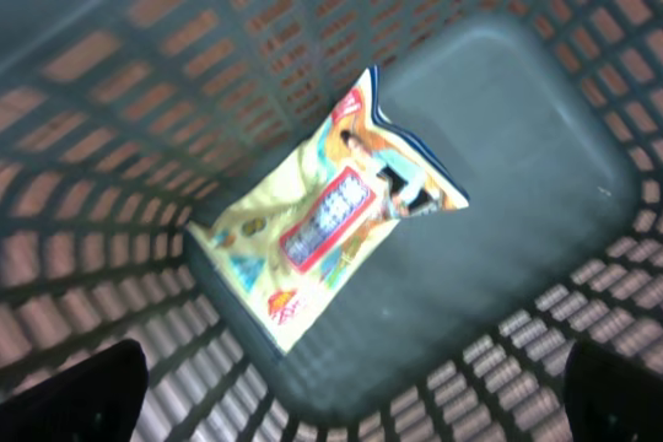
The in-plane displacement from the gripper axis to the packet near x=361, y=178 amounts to 11 millimetres right and 29 millimetres down.
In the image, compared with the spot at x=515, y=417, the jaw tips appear higher.
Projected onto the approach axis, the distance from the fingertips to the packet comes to 208 millimetres.
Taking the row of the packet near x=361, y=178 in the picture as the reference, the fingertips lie below it.
